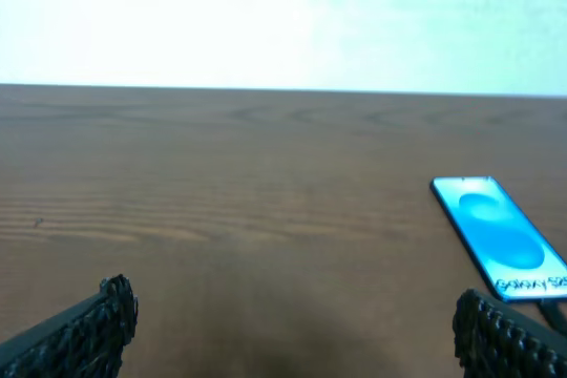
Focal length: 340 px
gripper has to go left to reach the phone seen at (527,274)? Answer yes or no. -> no
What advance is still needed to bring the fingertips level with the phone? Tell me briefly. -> 149 mm more.
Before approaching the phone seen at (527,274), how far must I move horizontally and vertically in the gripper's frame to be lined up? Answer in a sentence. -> You'd move 192 mm right and 114 mm down.
